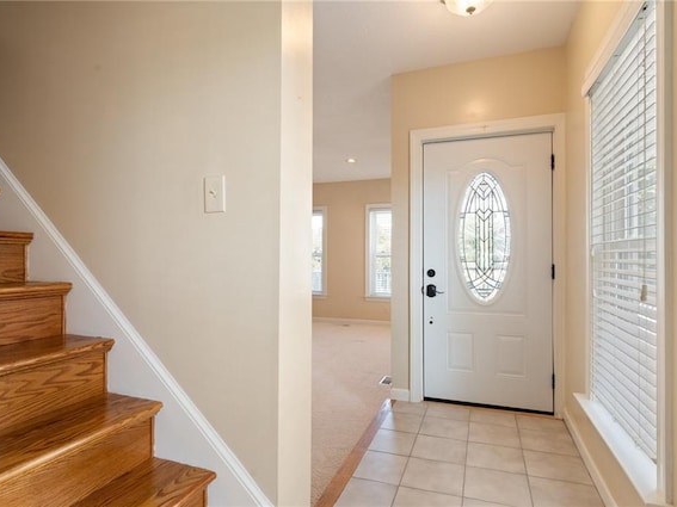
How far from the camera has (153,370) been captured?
138 cm

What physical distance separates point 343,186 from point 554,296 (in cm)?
469

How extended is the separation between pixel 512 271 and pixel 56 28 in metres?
2.93

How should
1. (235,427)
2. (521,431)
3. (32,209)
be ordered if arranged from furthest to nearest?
(521,431) > (32,209) > (235,427)

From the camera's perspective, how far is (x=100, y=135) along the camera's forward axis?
1.48 metres

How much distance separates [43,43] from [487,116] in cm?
263

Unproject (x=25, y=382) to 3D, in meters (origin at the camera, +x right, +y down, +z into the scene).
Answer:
(-0.97, 0.40, 1.16)

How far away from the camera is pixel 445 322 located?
2916 millimetres

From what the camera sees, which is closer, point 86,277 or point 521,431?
point 86,277

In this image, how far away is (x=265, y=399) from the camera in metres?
1.24

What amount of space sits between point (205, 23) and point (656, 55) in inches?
59.5

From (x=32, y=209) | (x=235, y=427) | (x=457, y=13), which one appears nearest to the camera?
(x=235, y=427)

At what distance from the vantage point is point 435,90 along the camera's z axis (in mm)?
2915

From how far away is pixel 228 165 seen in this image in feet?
4.24

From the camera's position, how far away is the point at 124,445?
4.05 feet

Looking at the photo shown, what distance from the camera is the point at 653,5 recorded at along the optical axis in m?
1.30

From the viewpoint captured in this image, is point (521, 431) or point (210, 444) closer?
point (210, 444)

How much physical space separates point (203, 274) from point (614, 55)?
6.33ft

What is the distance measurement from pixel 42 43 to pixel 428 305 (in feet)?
8.91

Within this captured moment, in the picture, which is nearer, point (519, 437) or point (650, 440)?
point (650, 440)

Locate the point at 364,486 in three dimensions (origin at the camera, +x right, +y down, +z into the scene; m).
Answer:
(0.13, 1.13, 1.84)

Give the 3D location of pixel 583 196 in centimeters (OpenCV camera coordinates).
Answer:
(137, -32, 214)

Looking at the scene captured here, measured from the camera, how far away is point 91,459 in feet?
3.64
